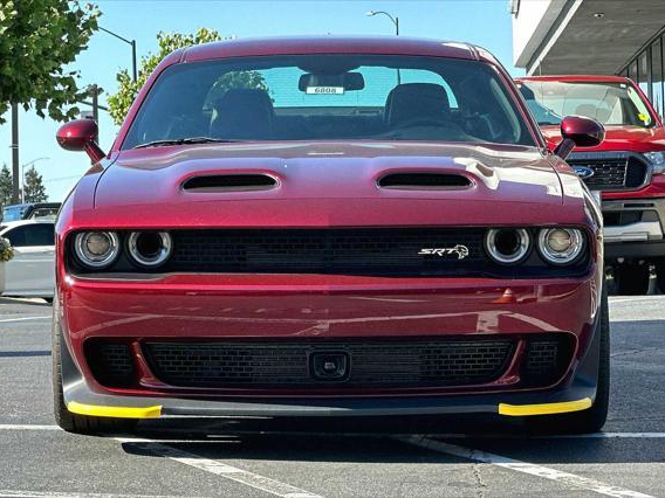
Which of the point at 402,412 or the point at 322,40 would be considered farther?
the point at 322,40

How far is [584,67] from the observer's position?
38259 mm

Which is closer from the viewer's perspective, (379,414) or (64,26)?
(379,414)

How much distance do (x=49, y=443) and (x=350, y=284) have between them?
4.97ft

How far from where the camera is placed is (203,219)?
4646 millimetres

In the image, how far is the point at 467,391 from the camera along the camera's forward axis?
4.72 meters

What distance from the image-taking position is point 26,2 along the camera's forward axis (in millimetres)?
22769

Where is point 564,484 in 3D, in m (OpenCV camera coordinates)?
(0.73, 0.74, 4.48)

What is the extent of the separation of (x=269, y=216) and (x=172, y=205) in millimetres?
340

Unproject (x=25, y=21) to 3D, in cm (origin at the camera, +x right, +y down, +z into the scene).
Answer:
(-495, -366, 2285)

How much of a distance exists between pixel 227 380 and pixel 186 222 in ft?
1.81

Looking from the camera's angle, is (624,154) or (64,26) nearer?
(624,154)

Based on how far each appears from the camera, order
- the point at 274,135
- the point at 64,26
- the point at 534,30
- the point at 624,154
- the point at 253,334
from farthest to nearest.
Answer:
the point at 534,30 > the point at 64,26 > the point at 624,154 > the point at 274,135 > the point at 253,334

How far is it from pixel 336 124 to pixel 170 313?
5.34 feet

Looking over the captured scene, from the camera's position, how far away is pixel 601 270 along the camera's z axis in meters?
4.85

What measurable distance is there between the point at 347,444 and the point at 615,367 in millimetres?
2850

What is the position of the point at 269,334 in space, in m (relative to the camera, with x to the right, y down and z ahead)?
(-0.20, 0.28, 4.59)

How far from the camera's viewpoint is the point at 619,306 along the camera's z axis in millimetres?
12210

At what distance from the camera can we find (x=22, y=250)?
21.8 m

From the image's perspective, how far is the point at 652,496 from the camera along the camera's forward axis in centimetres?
433

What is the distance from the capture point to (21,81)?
75.1 ft

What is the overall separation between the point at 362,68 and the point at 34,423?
209cm

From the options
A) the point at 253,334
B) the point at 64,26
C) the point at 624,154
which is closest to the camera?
the point at 253,334
